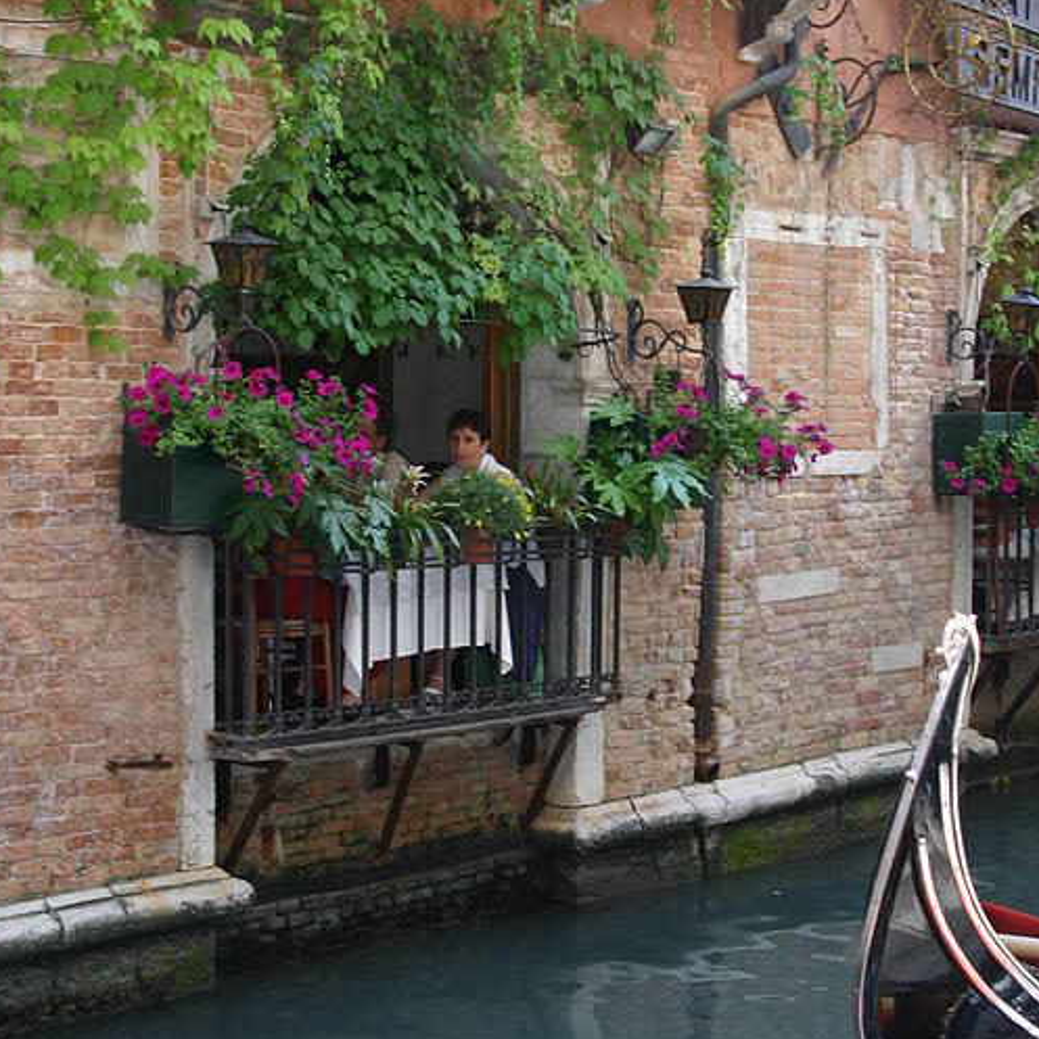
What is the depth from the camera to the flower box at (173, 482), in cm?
596.5
